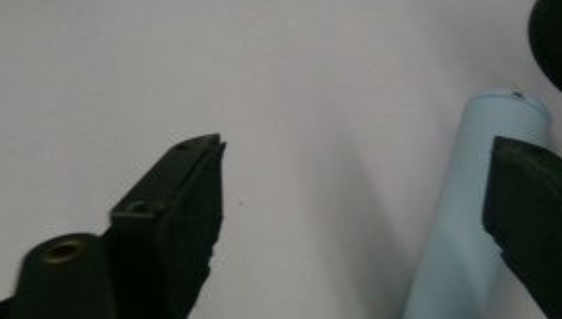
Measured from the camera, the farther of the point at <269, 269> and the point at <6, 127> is the point at <6, 127>.
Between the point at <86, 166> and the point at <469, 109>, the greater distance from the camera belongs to the point at <86, 166>.
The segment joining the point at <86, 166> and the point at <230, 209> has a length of 7.6 centimetres.
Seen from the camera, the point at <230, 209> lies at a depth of 18.0 centimetres.
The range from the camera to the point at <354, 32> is 19.8 centimetres.
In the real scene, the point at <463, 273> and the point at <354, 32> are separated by 12.2 centimetres, point to point.
